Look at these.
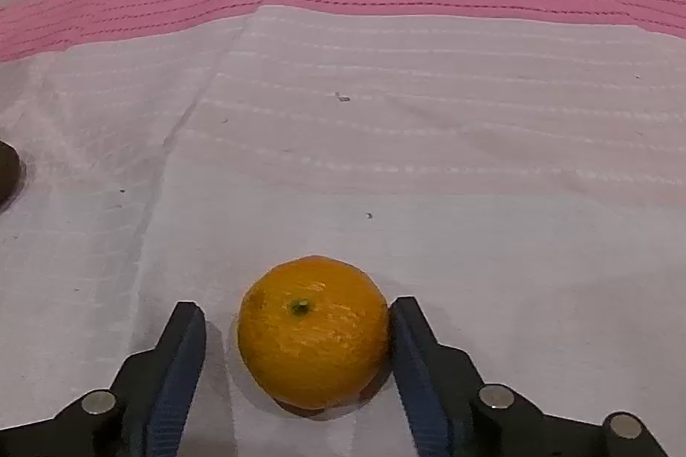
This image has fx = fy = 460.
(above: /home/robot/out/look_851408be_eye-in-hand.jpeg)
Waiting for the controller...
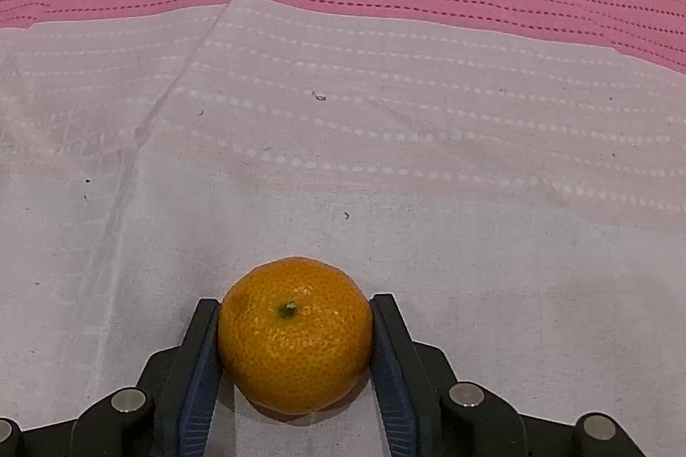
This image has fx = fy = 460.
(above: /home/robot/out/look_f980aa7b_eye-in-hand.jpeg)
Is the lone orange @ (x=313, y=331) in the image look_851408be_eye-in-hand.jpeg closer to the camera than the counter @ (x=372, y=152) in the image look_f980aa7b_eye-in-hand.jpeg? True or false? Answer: true
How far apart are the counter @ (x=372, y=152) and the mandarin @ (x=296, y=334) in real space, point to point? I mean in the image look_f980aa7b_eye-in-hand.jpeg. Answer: 91 millimetres
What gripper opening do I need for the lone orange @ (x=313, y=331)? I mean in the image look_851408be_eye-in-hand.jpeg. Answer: 37 millimetres
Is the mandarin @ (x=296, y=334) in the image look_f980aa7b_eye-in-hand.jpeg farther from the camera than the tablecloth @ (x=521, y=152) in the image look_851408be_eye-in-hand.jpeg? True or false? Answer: false
